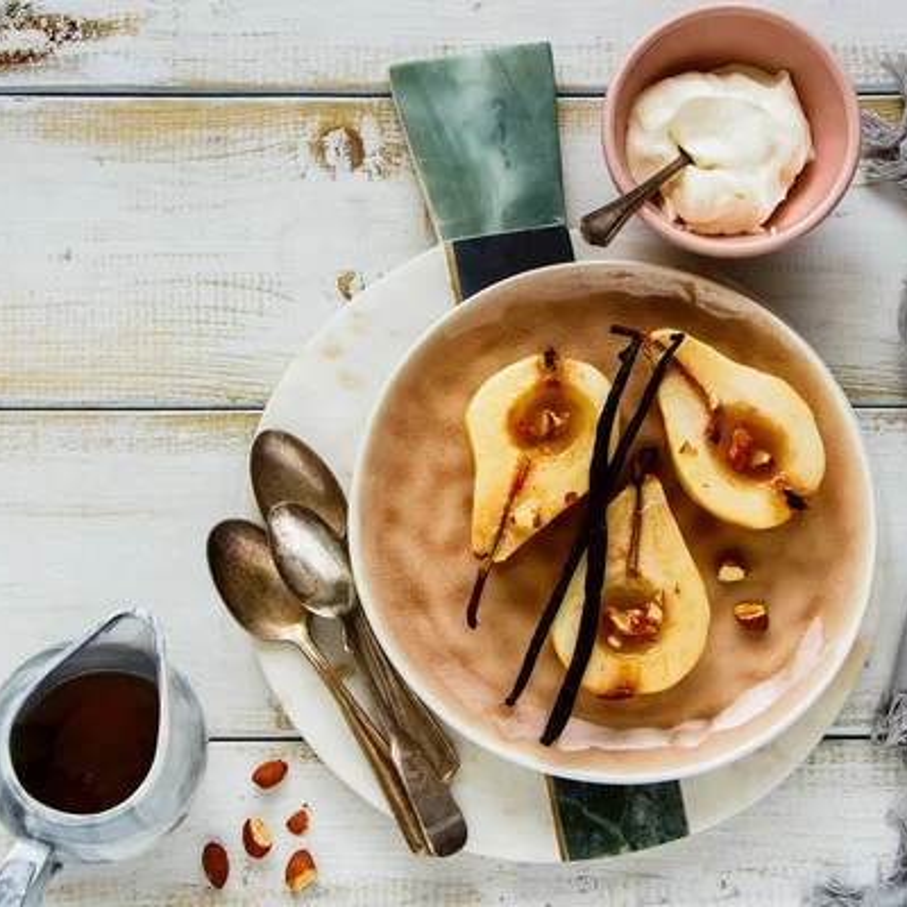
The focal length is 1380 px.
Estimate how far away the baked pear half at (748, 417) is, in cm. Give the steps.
Edge pixels: (653, 331), (804, 509)
Real size ≈ 13.7 cm
Apparent size = √((804 − 653)² + (509 − 331)²) = 233 px
Depth = focal length × real size / apparent size = 1380 × 13.7 / 233 = 81.1 cm
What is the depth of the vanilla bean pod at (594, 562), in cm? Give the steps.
Edge pixels: (677, 333), (542, 741)
Real size ≈ 25.1 cm
Apparent size = √((677 − 542)² + (741 − 333)²) = 430 px
Depth = focal length × real size / apparent size = 1380 × 25.1 / 430 = 80.6 cm
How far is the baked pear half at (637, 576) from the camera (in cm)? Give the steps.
Edge pixels: (646, 474), (644, 695)
Real size ≈ 12.9 cm
Apparent size = √((646 − 644)² + (695 − 474)²) = 221 px
Depth = focal length × real size / apparent size = 1380 × 12.9 / 221 = 80.6 cm
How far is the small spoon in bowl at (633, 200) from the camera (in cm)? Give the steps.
Edge pixels: (584, 241), (681, 148)
Real size ≈ 7.8 cm
Apparent size = √((681 − 584)² + (241 − 148)²) = 134 px
Depth = focal length × real size / apparent size = 1380 × 7.8 / 134 = 80.3 cm
